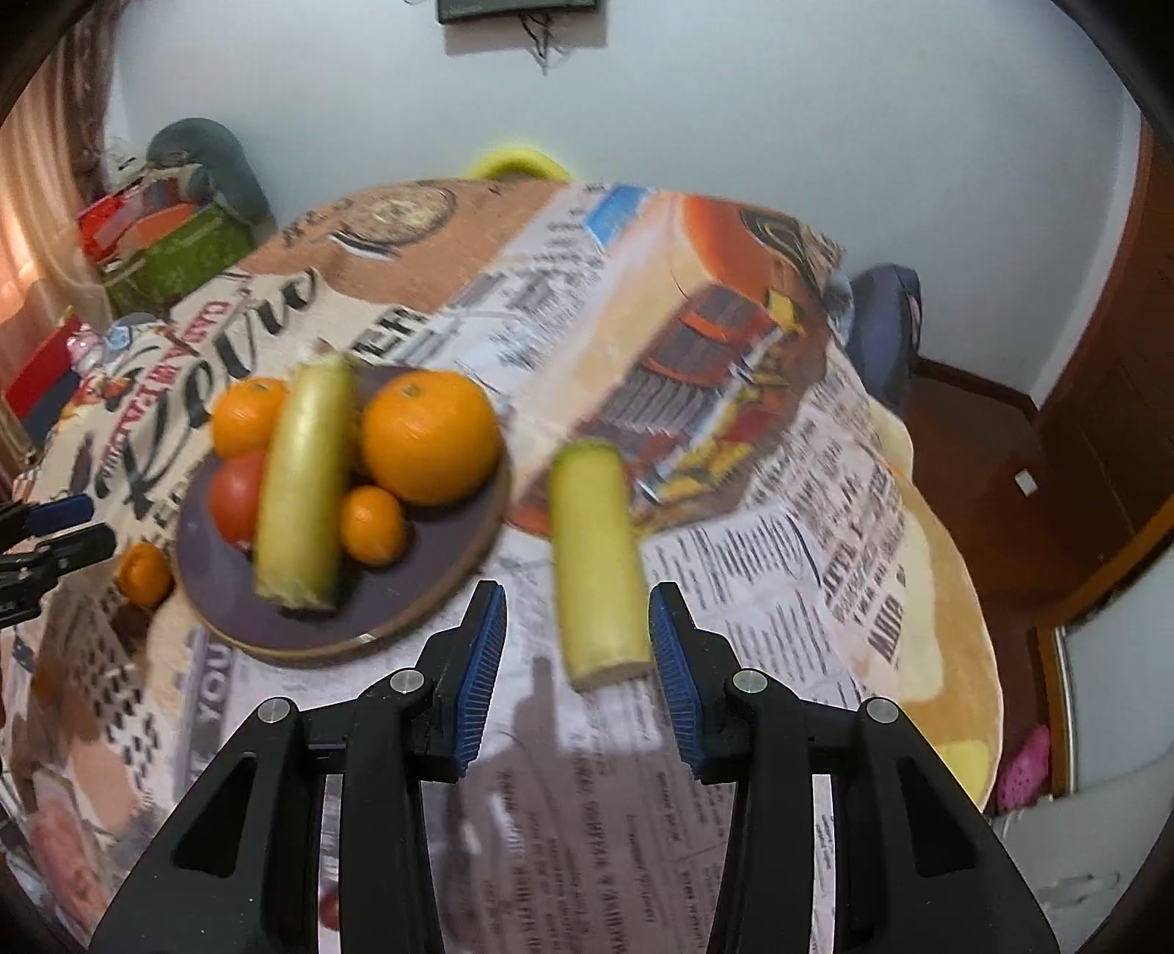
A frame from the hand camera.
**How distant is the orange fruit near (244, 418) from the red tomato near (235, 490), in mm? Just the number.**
49

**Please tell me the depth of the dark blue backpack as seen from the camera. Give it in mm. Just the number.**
957

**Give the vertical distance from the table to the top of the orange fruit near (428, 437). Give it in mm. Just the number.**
54

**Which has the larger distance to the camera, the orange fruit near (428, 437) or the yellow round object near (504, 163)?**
yellow round object

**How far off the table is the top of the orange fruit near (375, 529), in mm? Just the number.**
34

